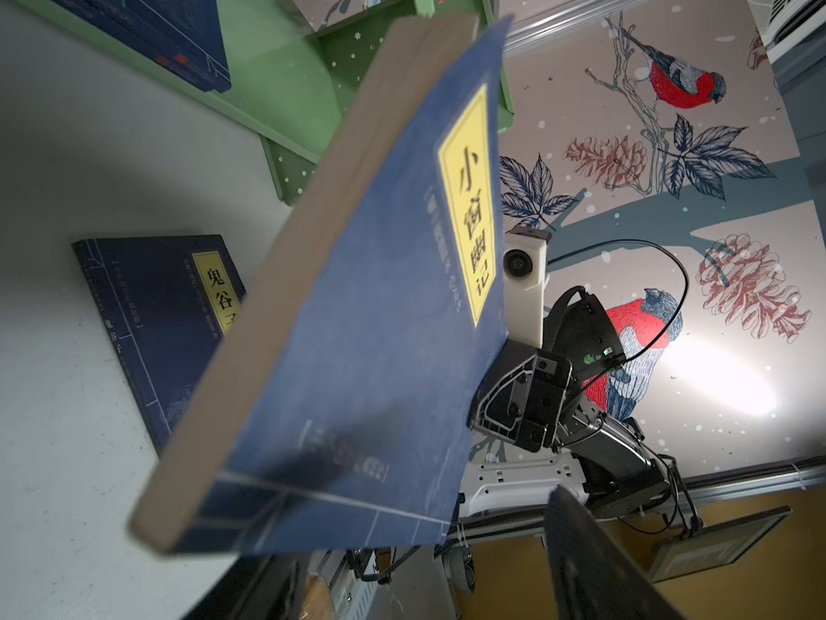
**If this photo were mirrored horizontally, which would appear on the right, the navy book located at (167, 289) or the yellow label located at (463, 153)?**
the navy book

**Taking x as the pixel column, increasing rightward, which object would argmax over x return: the yellow label located at (463, 153) or the navy book located at (167, 289)?**
the yellow label

**Which statement about distance from the camera is false: the navy book located at (167, 289) is nearer or the yellow label located at (463, 153) is nearer?**
the navy book is nearer

**If a function returns true when its first argument is nearer the camera, does `check(the yellow label located at (463, 153), the navy book located at (167, 289))` return true?**
yes

**Plotting raw top-origin pixel (x, y) centers on a standard y-up chart, which point sits nearer the chart's top, the yellow label located at (463, 153) or the navy book located at (167, 289)?**
the navy book

